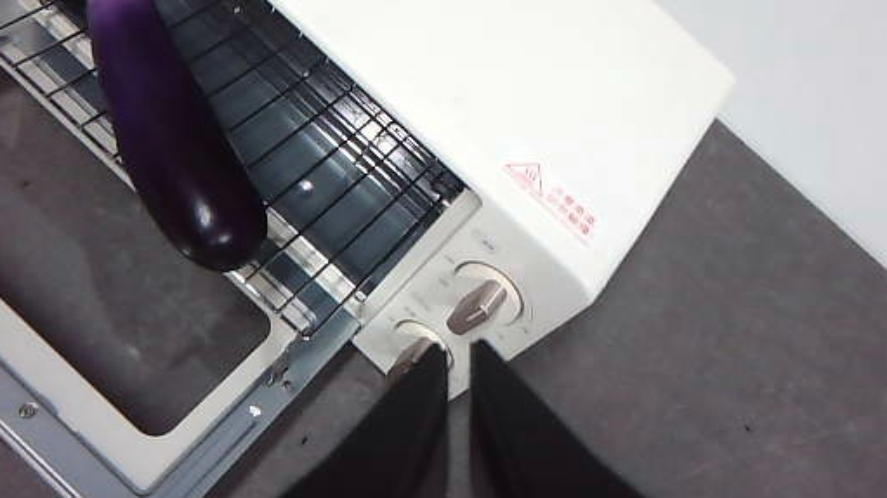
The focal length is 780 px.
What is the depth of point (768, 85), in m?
0.720
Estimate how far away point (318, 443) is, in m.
0.453
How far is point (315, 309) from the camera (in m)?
0.455
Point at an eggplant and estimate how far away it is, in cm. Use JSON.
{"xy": [191, 181], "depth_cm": 36.0}
